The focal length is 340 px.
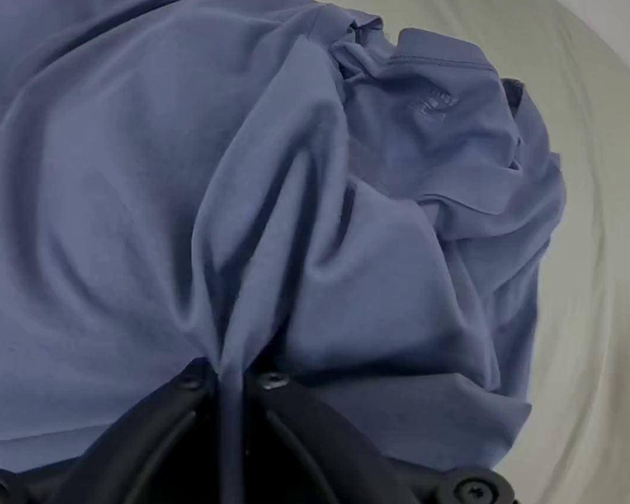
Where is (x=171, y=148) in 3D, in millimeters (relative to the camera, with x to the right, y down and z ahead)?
(-56, -42, 121)

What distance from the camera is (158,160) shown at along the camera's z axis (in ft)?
0.388

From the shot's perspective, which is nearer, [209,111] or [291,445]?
[291,445]

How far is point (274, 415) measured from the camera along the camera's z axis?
3.07 inches

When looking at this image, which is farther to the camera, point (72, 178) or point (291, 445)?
point (72, 178)

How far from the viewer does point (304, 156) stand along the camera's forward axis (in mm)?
116

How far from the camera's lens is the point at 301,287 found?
4.30 inches

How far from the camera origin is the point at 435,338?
0.404 feet

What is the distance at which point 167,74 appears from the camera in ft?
0.404

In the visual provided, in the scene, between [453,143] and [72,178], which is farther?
[453,143]

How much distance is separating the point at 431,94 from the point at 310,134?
7.2 cm

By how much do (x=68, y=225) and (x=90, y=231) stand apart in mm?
12

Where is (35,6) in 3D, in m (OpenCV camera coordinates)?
(-0.159, -0.150, 0.114)

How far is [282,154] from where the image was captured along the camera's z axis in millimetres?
112

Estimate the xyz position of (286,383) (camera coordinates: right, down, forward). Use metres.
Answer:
(-0.007, 0.038, 0.092)

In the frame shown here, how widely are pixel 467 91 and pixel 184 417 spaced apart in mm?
168

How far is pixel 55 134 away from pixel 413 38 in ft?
0.577

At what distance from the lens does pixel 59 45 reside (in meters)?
0.120

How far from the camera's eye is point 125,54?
117mm

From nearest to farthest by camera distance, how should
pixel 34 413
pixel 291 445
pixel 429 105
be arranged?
pixel 291 445
pixel 34 413
pixel 429 105

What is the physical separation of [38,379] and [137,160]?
9.6 cm

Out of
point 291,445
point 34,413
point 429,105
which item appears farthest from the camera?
point 429,105

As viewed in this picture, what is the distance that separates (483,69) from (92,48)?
19.1cm
